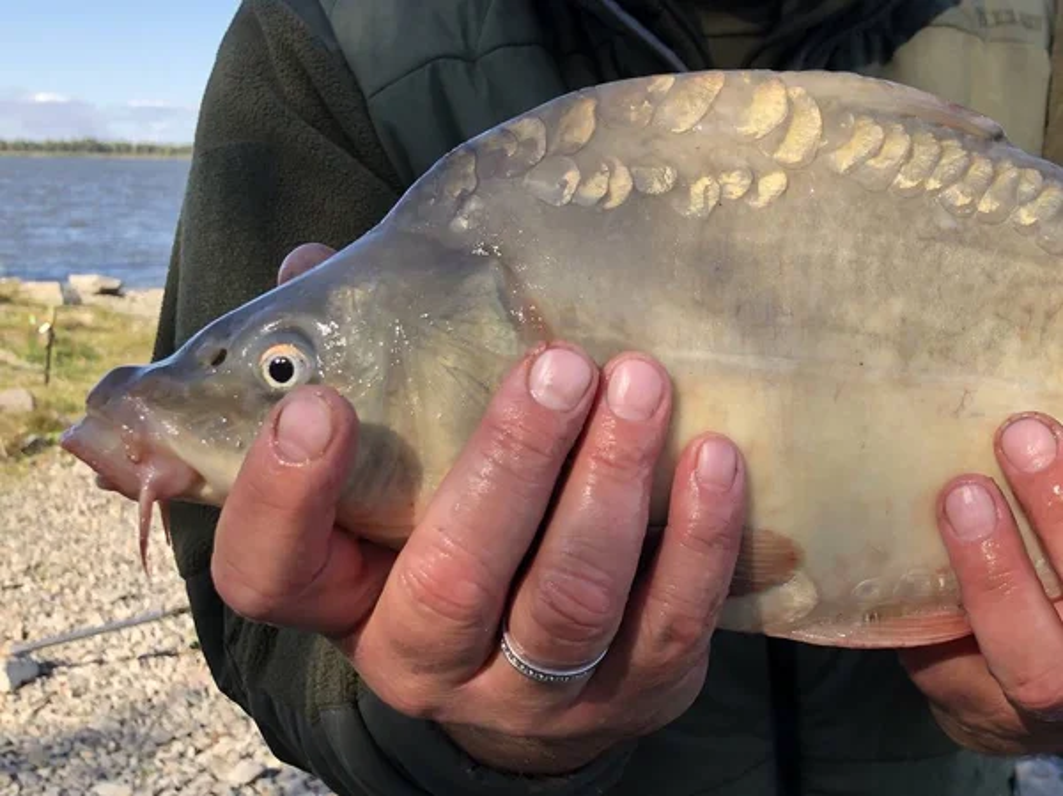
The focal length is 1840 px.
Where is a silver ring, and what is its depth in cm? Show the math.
Location: (544, 671)
Endpoints: (502, 653), (589, 676)
Size in the image = √((589 - 502)² + (676 - 653)²) = 90 px
Real size ≈ 2.0 cm
Distance = focal length · real size / size in the image = 1840 · 2.0 / 90 = 40.9 cm
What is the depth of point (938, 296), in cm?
39.7
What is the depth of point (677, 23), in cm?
49.3
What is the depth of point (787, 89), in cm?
39.7
